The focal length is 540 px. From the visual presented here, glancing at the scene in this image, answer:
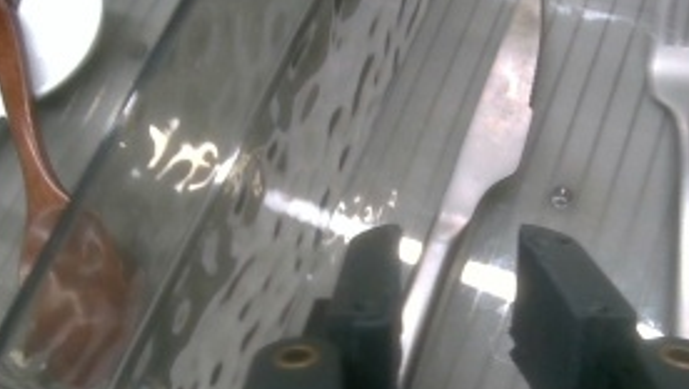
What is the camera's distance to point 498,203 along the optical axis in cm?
18.9

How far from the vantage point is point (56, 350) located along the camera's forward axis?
0.142 metres

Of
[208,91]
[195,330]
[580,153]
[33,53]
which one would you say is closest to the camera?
[195,330]

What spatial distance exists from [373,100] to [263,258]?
0.073 meters

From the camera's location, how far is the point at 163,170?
159 millimetres

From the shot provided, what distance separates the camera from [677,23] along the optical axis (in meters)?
0.197

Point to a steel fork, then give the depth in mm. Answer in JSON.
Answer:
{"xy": [685, 170], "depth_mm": 178}

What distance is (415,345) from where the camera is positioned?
0.575 ft

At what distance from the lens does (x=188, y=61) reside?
0.508 ft

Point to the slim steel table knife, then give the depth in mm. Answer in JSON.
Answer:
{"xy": [495, 135], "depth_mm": 194}

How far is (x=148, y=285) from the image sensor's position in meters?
0.168

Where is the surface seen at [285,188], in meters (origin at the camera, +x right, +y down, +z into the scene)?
(-0.016, -0.002, 0.158)

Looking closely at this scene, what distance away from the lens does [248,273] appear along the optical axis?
0.154 metres

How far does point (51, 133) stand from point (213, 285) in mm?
139

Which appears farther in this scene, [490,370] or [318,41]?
[490,370]

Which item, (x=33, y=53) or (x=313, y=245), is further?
(x=33, y=53)

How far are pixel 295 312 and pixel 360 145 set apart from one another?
0.210 ft

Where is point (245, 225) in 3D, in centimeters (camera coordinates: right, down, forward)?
(-2.5, 0.8, 14.5)

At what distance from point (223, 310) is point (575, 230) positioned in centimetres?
11.8
